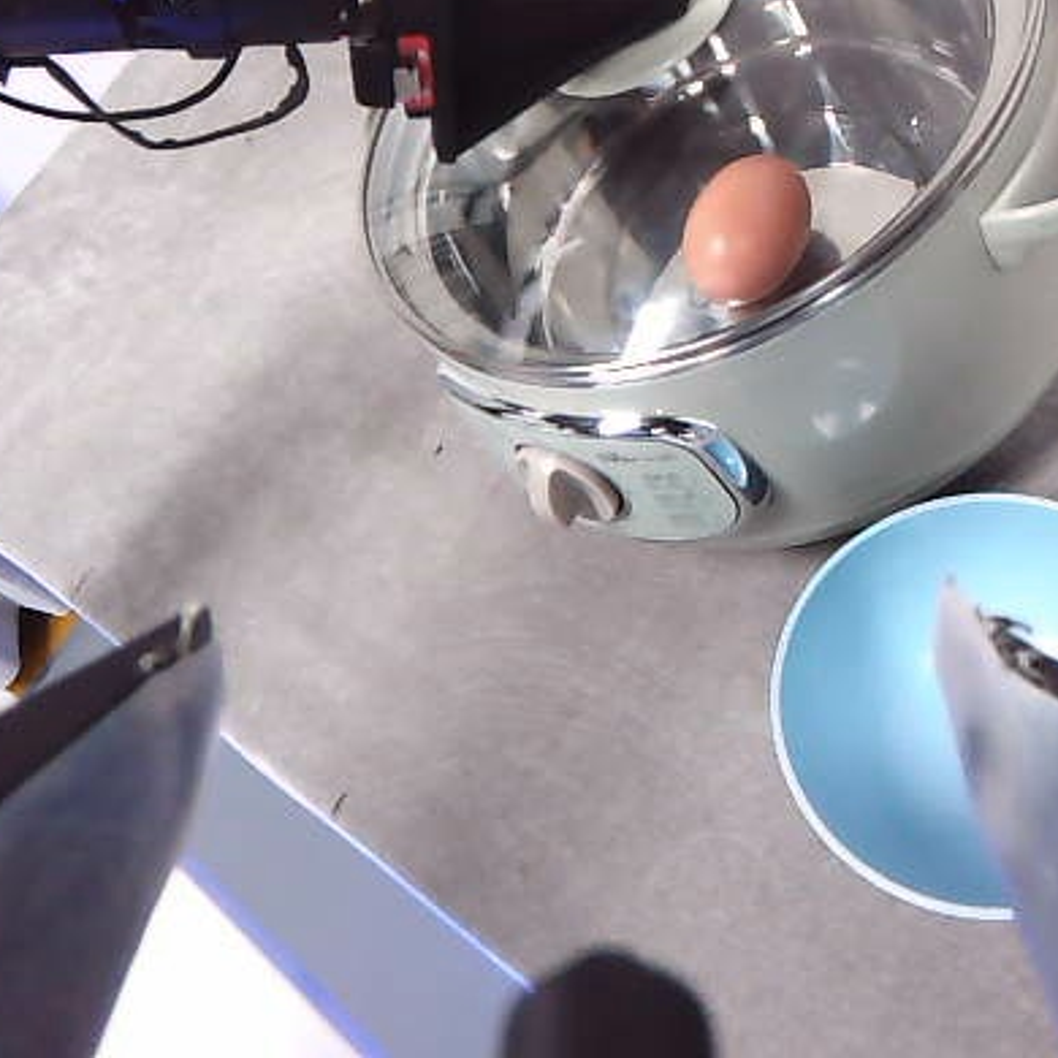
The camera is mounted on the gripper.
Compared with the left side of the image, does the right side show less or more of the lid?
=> more
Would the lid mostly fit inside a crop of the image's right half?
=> yes
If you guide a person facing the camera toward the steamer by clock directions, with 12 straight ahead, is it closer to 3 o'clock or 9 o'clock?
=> 9 o'clock
